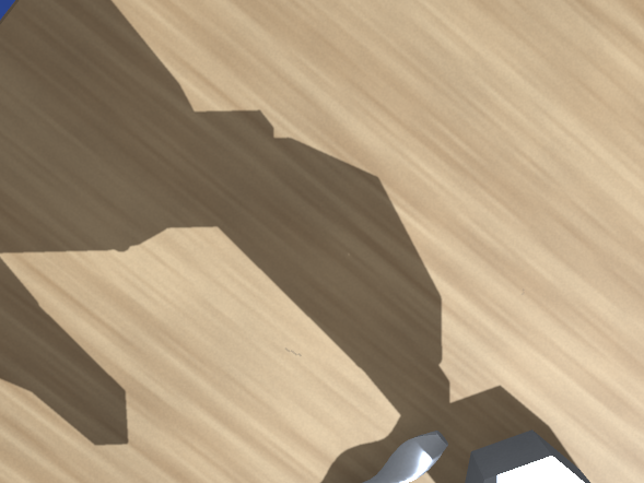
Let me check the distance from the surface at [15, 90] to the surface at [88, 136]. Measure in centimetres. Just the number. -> 2.2
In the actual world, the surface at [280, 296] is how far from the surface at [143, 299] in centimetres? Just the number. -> 3.8
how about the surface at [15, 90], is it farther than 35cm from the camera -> No.
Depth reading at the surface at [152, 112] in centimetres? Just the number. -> 16.3
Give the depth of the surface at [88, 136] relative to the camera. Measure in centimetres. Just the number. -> 16.4
